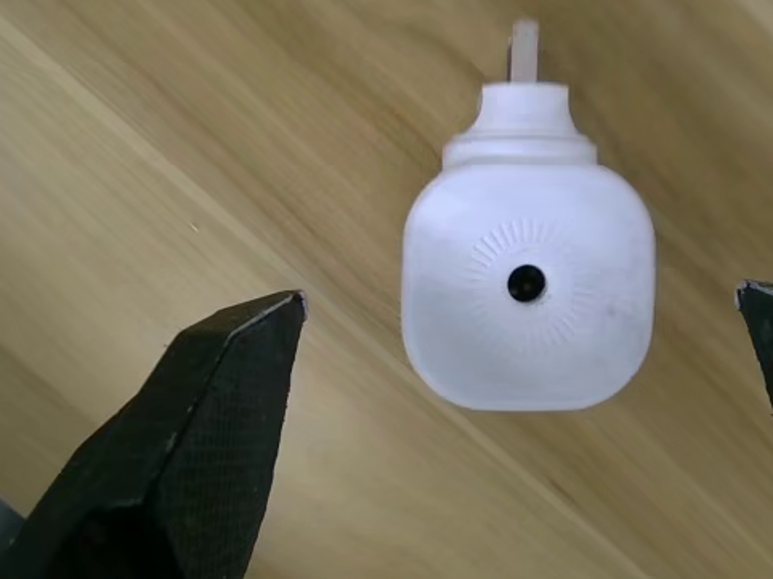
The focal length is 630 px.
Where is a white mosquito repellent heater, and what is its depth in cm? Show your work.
Position in the image: (530, 267)
Endpoints: (409, 215), (648, 215)
Size in the image = 648 − 409 = 239 px
Physical size ≈ 4.2 cm
Depth = focal length × physical size / size in the image = 630 × 4.2 / 239 = 11.1 cm
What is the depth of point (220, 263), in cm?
15.3
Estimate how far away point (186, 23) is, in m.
0.146
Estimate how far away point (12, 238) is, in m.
0.150
